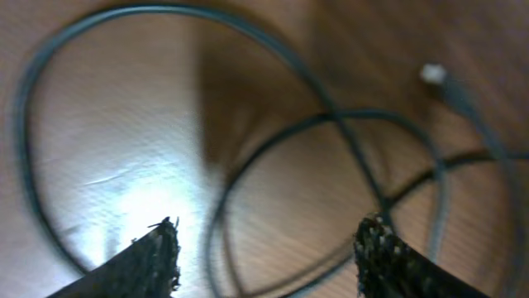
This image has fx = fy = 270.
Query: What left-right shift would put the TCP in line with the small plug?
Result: right: 87 millimeters
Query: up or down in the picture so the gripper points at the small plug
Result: up
